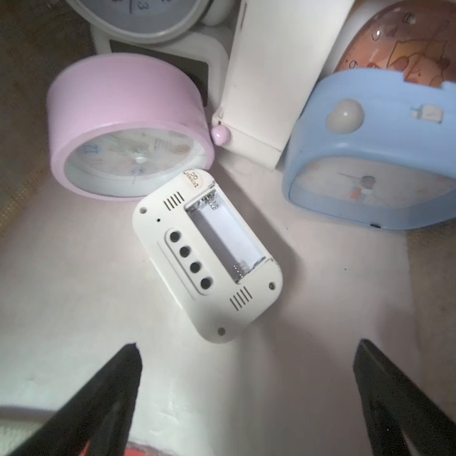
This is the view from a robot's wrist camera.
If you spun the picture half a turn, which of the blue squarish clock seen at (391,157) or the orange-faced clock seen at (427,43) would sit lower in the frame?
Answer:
the orange-faced clock
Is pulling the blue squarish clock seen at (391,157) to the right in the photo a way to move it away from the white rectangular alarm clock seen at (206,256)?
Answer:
yes
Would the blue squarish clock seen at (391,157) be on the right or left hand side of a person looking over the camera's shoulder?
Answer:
right
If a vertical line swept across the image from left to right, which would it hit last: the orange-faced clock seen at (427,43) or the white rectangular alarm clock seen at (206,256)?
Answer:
the orange-faced clock
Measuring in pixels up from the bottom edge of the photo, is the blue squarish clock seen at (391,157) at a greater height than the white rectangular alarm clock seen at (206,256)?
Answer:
yes
